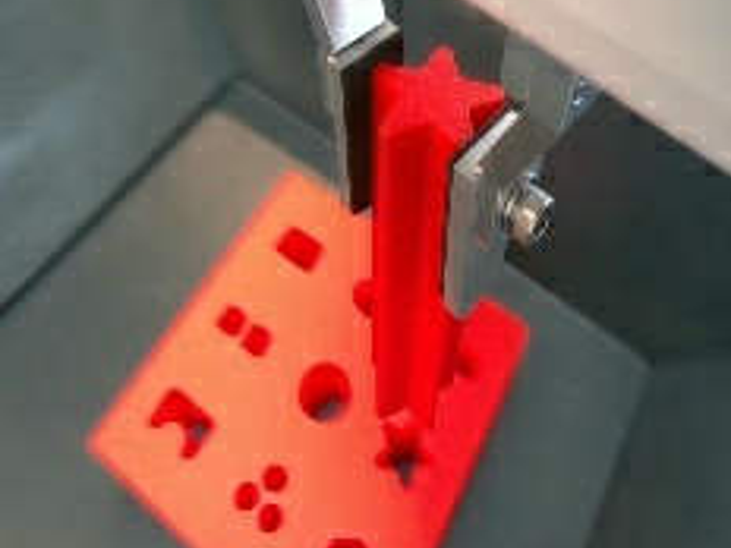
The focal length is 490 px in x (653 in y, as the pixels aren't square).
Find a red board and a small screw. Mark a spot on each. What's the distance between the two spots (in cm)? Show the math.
Red board: at (253, 433), depth ≈ 34.3 cm
Small screw: at (527, 212), depth ≈ 10.5 cm
Difference across the image ≈ 14.7 cm
Depth difference = 34.3 − 10.5 = 23.8 cm
Straight-line distance = √(difference across the image² + depth difference²) = √(14.7² + 23.8²) = 28.0 cm
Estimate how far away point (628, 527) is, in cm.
34.7
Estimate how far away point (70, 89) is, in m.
0.464
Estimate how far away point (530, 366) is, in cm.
42.0
